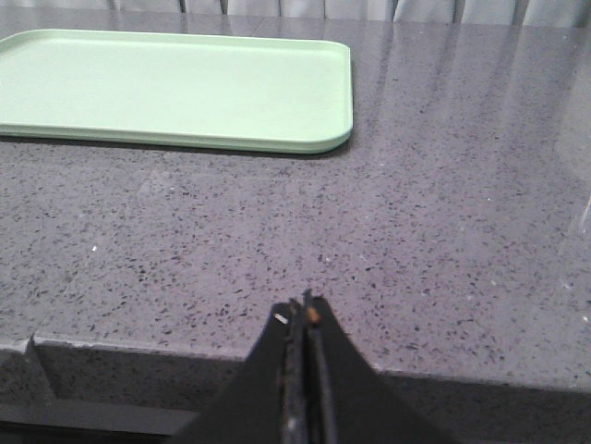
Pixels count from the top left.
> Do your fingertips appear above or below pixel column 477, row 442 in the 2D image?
In the 2D image, the fingertips are above pixel column 477, row 442.
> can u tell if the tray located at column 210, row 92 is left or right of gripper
That's left.
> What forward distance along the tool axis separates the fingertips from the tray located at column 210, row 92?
12.3 in or so.
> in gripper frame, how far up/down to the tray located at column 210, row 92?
Go 1.1 in up.
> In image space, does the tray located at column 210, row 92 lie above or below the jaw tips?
In the image, the tray located at column 210, row 92 is above the jaw tips.
